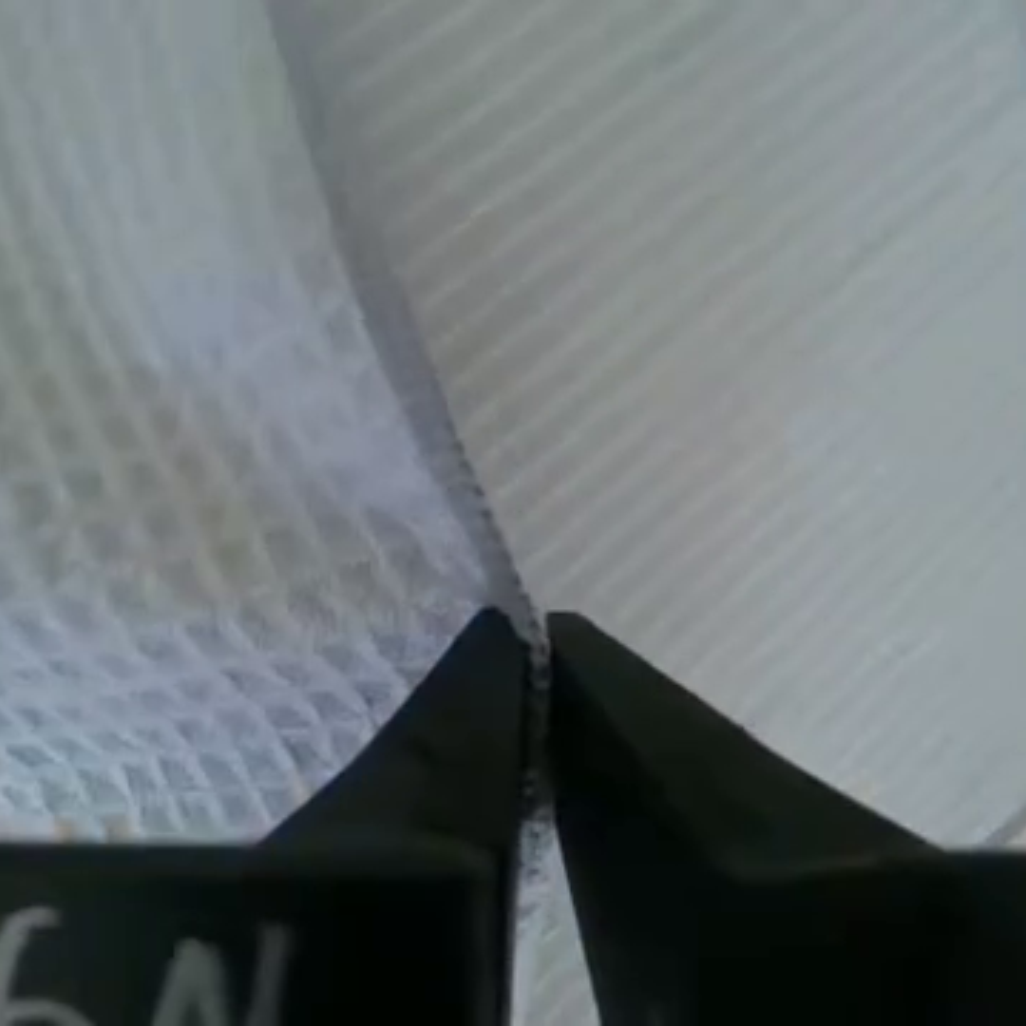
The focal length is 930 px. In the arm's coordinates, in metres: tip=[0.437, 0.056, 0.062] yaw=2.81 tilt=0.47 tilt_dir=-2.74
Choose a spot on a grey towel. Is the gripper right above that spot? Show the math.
Grey towel: at (468, 571)
Where the gripper would land: (363, 597)
Offset right in the image ~ 0.021 m
Offset up in the image ~ 0.004 m
Image right, in the arm's axes = (cos(yaw), sin(yaw)) = (cos(2.81), sin(2.81)) = (-0.946, 0.326)
Image up, in the arm's axes = (-sin(yaw), cos(yaw)) = (-0.326, -0.946)
Move = offset right * image right + offset up * image up = 0.021 * (-0.946, 0.326) + 0.004 * (-0.326, -0.946) = (-0.021, 0.003) m
New position = tip + move = (0.437, 0.056) + (-0.021, 0.003) = (0.416, 0.059) m
Length of the move = sqrt((-0.021)**2 + 0.003**2) = 0.021 m
Lined up (within 0.02 m)? 0.021 >= 0.02, so no
